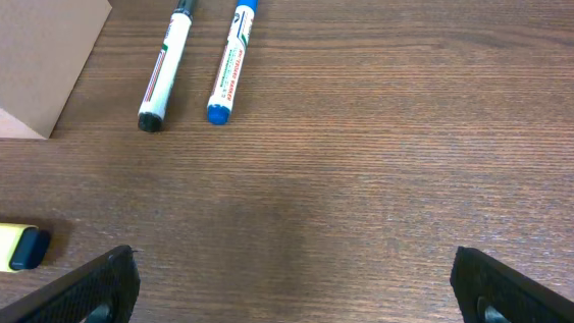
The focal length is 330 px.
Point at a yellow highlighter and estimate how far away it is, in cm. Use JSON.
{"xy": [5, 248], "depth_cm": 18.2}
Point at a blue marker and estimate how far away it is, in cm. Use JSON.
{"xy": [235, 49], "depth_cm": 23.6}
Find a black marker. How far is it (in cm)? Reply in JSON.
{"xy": [166, 57], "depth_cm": 23.9}
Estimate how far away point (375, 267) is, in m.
0.177
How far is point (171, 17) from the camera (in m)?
0.281
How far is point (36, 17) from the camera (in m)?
0.216
